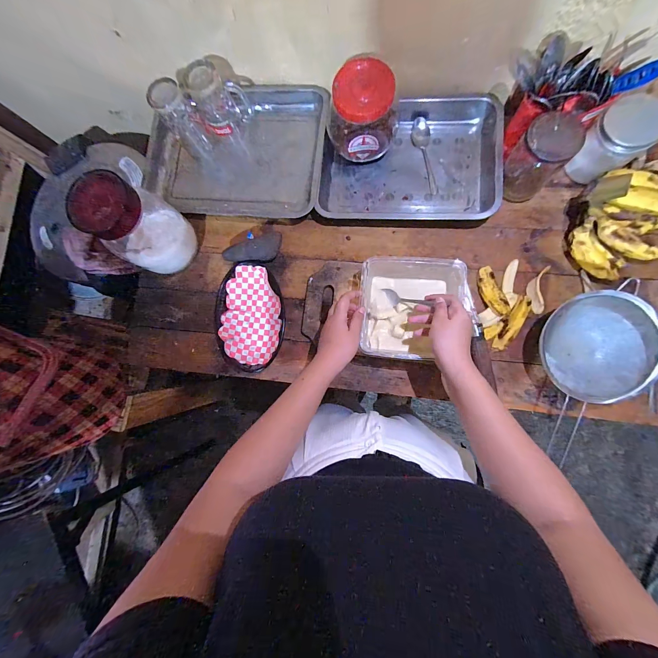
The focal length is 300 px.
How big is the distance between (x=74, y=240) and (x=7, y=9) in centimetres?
69.1

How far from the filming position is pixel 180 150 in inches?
26.31

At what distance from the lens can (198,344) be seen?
62.3 centimetres

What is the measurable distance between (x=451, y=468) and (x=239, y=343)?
426 mm

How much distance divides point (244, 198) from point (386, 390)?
1.610ft

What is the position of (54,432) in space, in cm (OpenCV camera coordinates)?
(-56.0, 21.2, 60.7)

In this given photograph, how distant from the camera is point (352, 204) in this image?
2.015ft

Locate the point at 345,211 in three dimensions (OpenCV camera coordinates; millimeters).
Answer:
(35, -242, 614)

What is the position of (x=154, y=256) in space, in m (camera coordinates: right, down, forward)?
(-0.324, -0.135, 0.552)

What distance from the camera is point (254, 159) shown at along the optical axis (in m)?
0.660

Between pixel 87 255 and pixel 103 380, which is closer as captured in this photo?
pixel 87 255

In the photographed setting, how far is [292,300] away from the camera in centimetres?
59.1

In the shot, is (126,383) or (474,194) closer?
(474,194)

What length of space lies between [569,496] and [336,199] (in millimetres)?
589

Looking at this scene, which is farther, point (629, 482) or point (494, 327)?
point (629, 482)

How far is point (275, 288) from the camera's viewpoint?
58.7cm

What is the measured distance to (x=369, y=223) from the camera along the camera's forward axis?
611 mm

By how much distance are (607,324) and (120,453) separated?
1.659 meters

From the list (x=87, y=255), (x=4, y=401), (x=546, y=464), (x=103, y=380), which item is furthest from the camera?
(x=103, y=380)

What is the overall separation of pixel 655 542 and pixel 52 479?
86.34 inches

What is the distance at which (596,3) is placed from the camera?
0.417 meters

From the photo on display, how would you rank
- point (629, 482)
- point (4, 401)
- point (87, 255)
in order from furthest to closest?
point (629, 482) > point (87, 255) > point (4, 401)

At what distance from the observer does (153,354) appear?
612 mm
